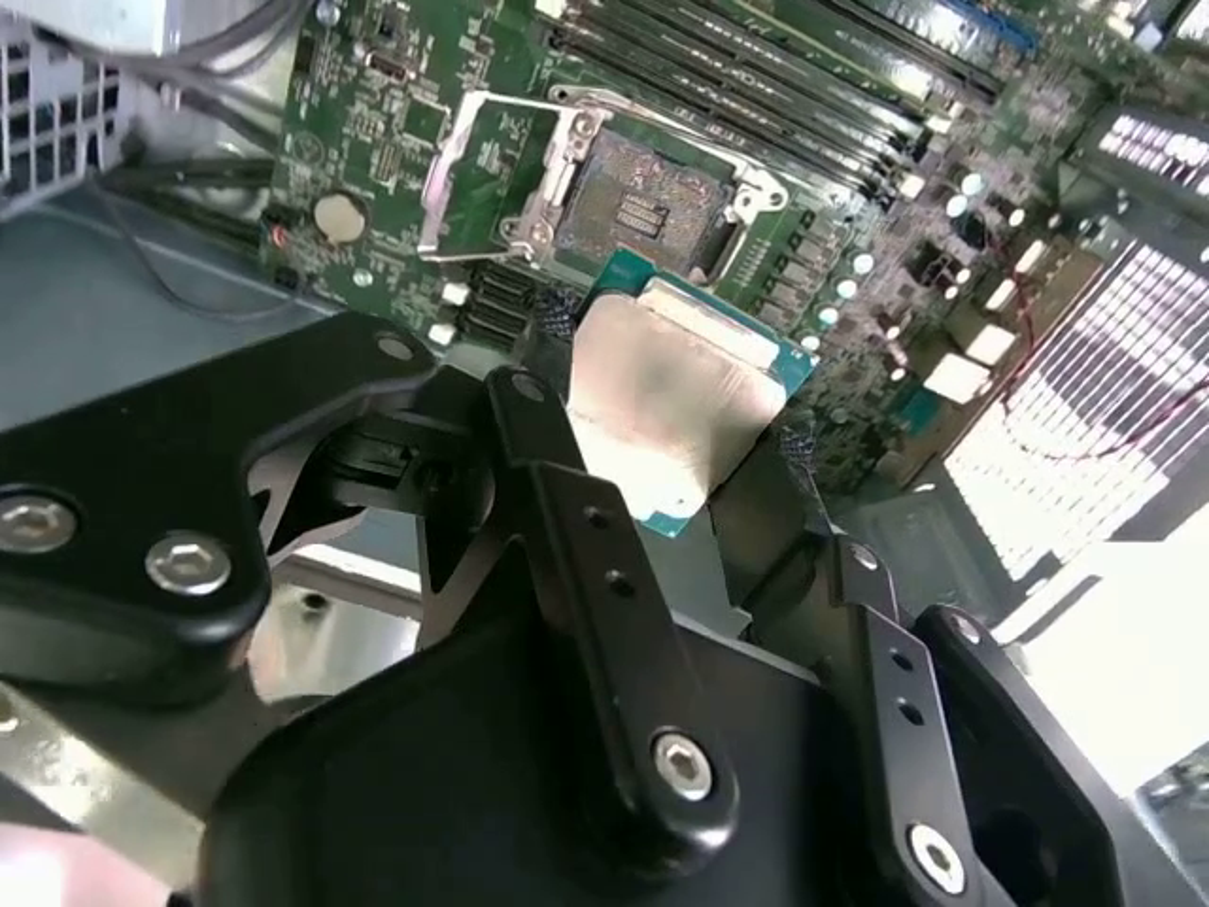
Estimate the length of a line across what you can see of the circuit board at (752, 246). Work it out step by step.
Physical span ≈ 31.8 cm
Edges: (263, 246), (1026, 246)
Span in pixels = 1026 - 263 = 763 px
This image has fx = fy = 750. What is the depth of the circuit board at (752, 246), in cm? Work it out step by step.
Distance from the camera = focal length × physical span / span in pixels = 750 × 31.8 / 763 = 31.3 cm
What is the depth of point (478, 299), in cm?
32.6
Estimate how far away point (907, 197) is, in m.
0.295
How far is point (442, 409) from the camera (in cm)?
10.5
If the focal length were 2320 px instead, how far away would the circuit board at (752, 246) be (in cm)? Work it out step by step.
Distance from the camera = focal length × physical span / span in pixels = 2320 × 31.8 / 763 = 96.7 cm
